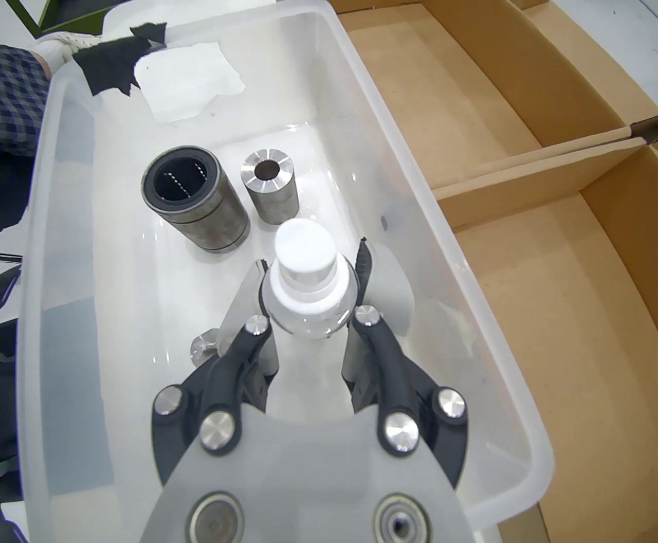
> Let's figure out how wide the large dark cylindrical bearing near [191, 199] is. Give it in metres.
0.050 meters
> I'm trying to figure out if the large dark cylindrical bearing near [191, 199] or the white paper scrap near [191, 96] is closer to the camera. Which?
the large dark cylindrical bearing
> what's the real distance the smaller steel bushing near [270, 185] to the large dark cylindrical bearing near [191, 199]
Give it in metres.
0.052 meters
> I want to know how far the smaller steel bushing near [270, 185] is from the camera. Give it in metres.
0.172 meters
